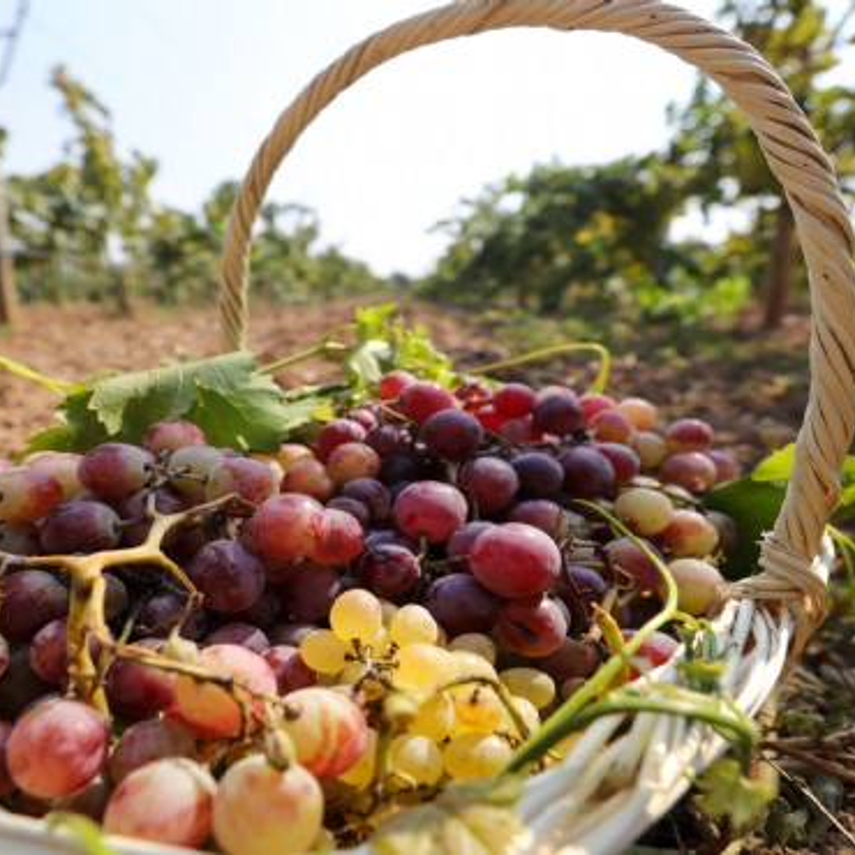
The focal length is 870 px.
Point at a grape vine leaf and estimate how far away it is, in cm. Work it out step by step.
Position in the image: (179, 396)
Endpoints: (31, 440), (303, 407)
Size in the image = √((303 − 31)² + (440 − 407)²) = 274 px
True size ≈ 7.7 cm
Distance from the camera = focal length × true size ÷ size in the image = 870 × 7.7 ÷ 274 = 24.4 cm
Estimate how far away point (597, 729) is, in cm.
14.8
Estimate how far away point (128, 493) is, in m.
0.205
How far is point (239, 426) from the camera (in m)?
0.246
